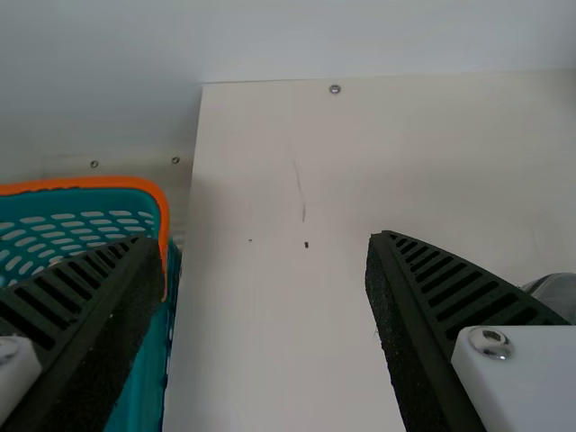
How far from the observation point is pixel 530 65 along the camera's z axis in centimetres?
42.8

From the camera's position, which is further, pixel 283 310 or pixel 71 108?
pixel 71 108

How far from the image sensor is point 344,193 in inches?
14.99

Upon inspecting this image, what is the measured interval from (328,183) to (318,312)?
0.14 metres

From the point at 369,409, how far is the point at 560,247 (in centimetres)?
24.6

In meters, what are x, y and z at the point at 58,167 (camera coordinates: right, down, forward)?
(-0.379, -0.071, 0.576)

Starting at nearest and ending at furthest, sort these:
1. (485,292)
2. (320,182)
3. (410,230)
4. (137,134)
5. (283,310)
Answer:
(485,292)
(283,310)
(410,230)
(320,182)
(137,134)

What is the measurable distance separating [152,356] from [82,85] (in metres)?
0.36

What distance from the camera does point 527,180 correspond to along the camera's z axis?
0.38 metres

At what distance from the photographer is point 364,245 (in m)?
0.36

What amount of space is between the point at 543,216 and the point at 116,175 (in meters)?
0.59

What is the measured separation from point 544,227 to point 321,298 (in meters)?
0.24

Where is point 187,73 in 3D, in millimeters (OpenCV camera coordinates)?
(-125, -171, 436)

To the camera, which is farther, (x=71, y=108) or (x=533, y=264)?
(x=71, y=108)

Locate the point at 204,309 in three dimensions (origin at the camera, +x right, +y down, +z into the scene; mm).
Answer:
(-80, 95, 337)

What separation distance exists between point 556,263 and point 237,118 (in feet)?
1.23

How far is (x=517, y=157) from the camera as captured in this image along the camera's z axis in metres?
0.39

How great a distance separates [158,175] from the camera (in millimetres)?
567

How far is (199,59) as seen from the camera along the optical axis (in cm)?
41.8

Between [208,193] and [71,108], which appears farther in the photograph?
[71,108]

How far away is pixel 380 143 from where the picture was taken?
0.40m

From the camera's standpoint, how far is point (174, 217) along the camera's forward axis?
0.52 m

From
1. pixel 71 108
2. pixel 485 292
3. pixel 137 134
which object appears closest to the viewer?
pixel 485 292
